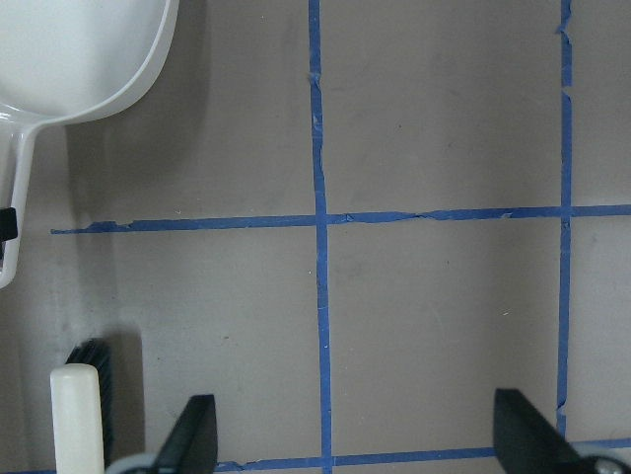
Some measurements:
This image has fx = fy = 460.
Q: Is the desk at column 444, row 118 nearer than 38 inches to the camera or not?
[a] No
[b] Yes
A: [b] Yes
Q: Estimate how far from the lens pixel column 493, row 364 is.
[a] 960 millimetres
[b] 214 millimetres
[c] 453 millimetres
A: [c] 453 millimetres
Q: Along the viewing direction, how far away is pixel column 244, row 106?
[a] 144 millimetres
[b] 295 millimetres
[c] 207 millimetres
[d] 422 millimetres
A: [d] 422 millimetres
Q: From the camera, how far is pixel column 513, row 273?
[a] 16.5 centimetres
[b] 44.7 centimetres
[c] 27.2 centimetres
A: [b] 44.7 centimetres
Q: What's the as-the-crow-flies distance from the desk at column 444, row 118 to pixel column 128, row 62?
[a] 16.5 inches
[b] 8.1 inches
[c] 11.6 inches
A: [c] 11.6 inches
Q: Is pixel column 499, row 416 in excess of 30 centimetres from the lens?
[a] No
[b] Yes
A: [a] No
